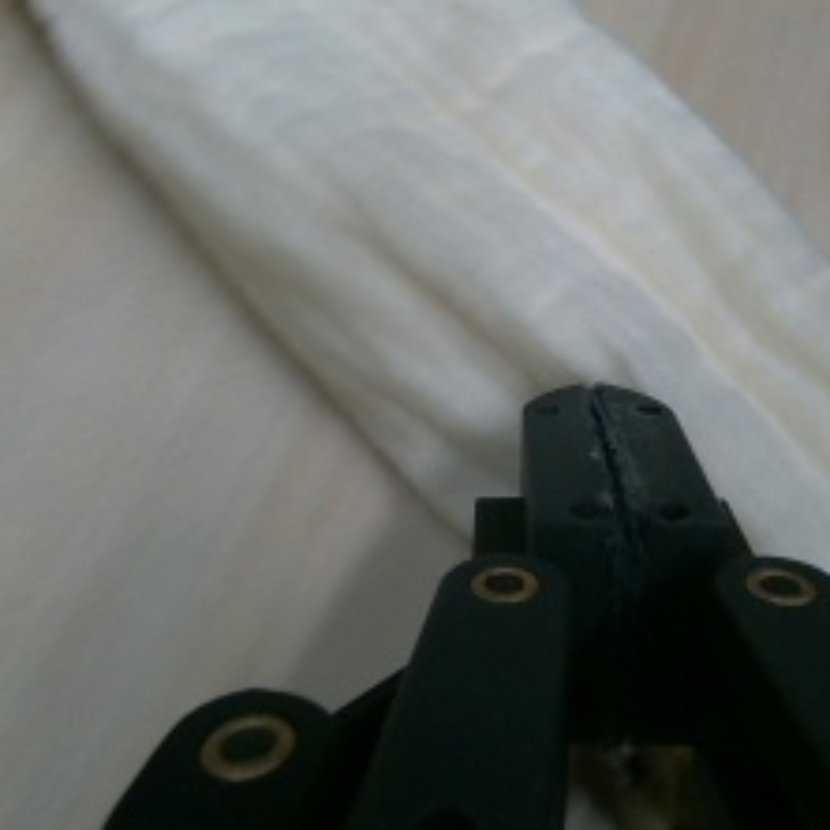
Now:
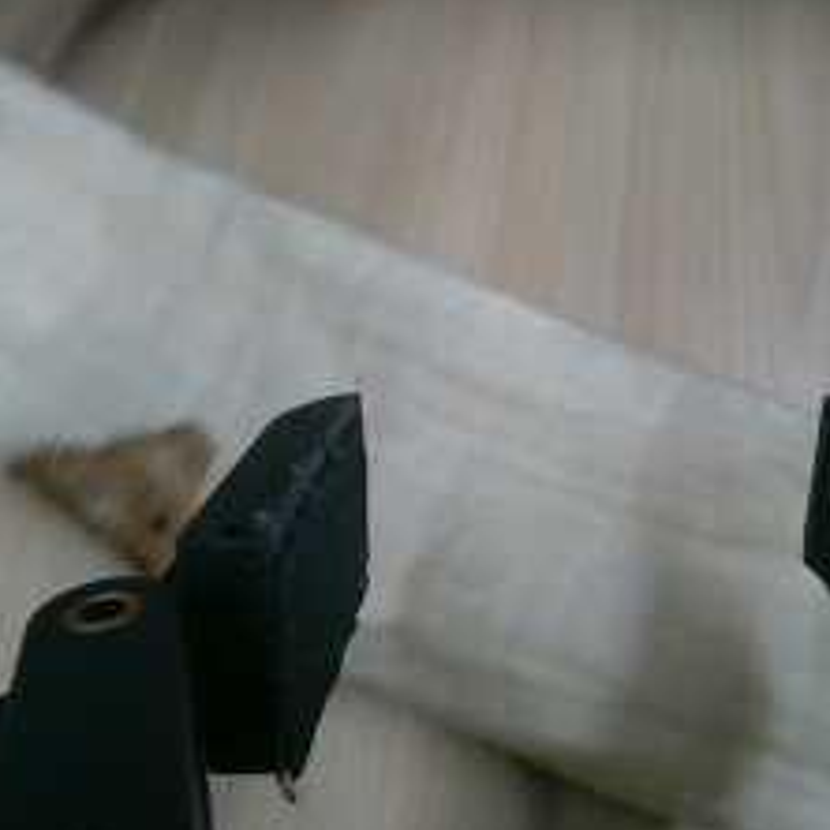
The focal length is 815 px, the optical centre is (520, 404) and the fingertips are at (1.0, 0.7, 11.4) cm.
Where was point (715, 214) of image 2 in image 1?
[775, 18]
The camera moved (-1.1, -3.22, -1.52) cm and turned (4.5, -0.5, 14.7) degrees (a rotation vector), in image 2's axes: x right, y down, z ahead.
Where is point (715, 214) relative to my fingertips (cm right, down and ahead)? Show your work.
Match in image 1: (775, 18)
Lens distortion: small
With the camera's turn undone = (775, 18) rotated by (-4.5, 0.5, -14.7) degrees = (679, 42)
Parallax in y = 42 - 214 = -172 px
Pixels from centre = 42 - 404 = -362 px
Depth = (focal length * move down - pixels from centre * move ahead) / parallax = (815 * (-3.22) - (-362) * (-1.52)) / (-172) = (-2624.3 - 550.24) / (-172) = -3174.54 / (-172) = 18.5 cm
Right of the camera = (x - centre x) * depth / focal length = (715 - 520) * 18.5 / 815 = 4.4 cm
Down from the camera = (y - centre y) * depth / focal length = (214 - 404) * 18.5 / 815 = -4.3 cm
Offset = (right, down, depth) - fingertips = (4.4, -4.3, 18.5) - (1.0, 0.7, 11.4) = (3.4, -5.0, 7.1) cm
If I closed now, would that point be between the fingertips? no
